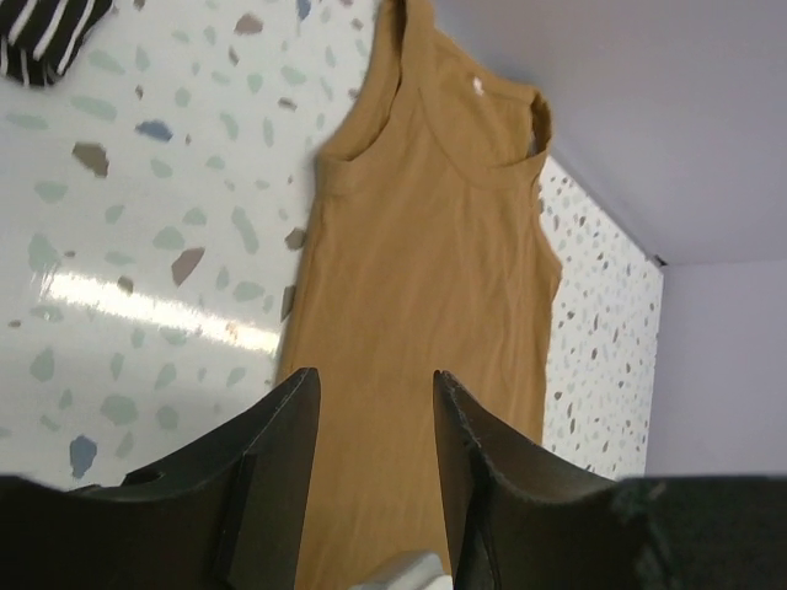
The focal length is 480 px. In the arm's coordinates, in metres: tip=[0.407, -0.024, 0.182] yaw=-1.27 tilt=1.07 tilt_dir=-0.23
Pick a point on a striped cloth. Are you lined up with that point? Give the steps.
Striped cloth: pixel (42, 31)
Going straight down, the gripper lands at: (170, 342)
Error right in the image: about -0.066 m
Error up in the image: about 0.151 m
Image right, in the arm's axes = (cos(yaw), sin(yaw)) = (cos(-1.27), sin(-1.27)) = (0.296, -0.955)
Image up, in the arm's axes = (-sin(yaw), cos(yaw)) = (0.955, 0.296)
Move = error right * image right + error up * image up = -0.066 * (0.296, -0.955) + 0.151 * (0.955, 0.296) = (0.125, 0.108) m
Goal = tip + move = (0.407, -0.024) + (0.125, 0.108) = (0.532, 0.084) m
Length of the move = sqrt(0.125^2 + 0.108^2) = 0.165 m
Lined up (within 0.02 m)? 0.165 >= 0.02, so no
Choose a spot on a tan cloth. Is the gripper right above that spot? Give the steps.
Tan cloth: pixel (431, 269)
Going straight down, the gripper lands at: (170, 342)
Error right in the image: about 0.228 m
Error up in the image: about 0.055 m
Image right, in the arm's axes = (cos(yaw), sin(yaw)) = (cos(-1.27), sin(-1.27)) = (0.296, -0.955)
Image up, in the arm's axes = (-sin(yaw), cos(yaw)) = (0.955, 0.296)
Move = error right * image right + error up * image up = 0.228 * (0.296, -0.955) + 0.055 * (0.955, 0.296) = (0.120, -0.201) m
Goal = tip + move = (0.407, -0.024) + (0.120, -0.201) = (0.527, -0.225) m
Length of the move = sqrt(0.120^2 + (-0.201)^2) = 0.234 m
Lined up (within 0.02 m)? 0.234 >= 0.02, so no
